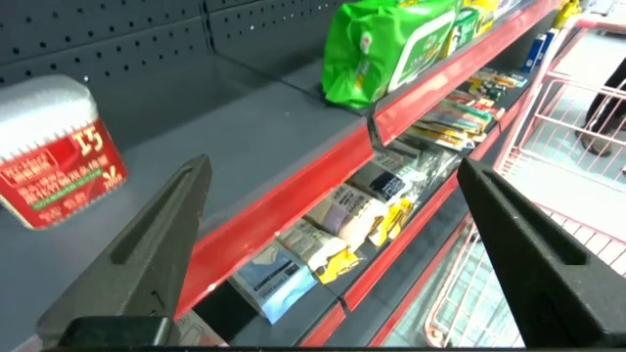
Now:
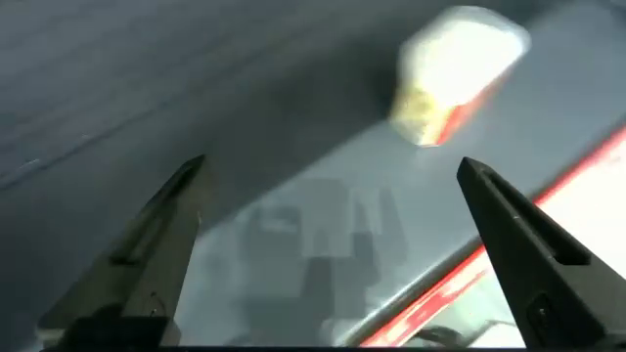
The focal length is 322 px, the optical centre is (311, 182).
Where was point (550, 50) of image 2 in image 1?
[209, 119]
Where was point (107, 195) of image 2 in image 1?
out of view
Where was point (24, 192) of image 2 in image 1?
out of view
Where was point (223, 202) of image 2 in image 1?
out of view
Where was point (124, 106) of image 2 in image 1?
out of view
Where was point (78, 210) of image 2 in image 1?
out of view
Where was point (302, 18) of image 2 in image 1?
out of view
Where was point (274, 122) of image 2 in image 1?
out of view
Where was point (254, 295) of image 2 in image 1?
out of view
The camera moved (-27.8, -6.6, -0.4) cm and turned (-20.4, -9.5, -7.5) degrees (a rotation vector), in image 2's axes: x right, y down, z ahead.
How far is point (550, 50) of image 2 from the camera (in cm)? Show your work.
Match in image 1: (209, 119)
Lens distortion: small
Corrected for the turn = (209, 119) rotated by (20.4, 9.5, 7.5) degrees = (273, -21)
Disparity in x = 273 - 550 = -277 px
Pixels from centre = 273 - 311 = -38 px
Depth = (focal length * move right - pixels from centre * move ahead) / disparity = (322 * (-27.8) - (-38) * (-0.4)) / (-277) = (-8951.6 - 15.2) / (-277) = -8966.8 / (-277) = 32.4 cm
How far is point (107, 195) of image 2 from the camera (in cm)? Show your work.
Match in image 1: out of view, so can't triangulate
Depth ~ 30.3 cm
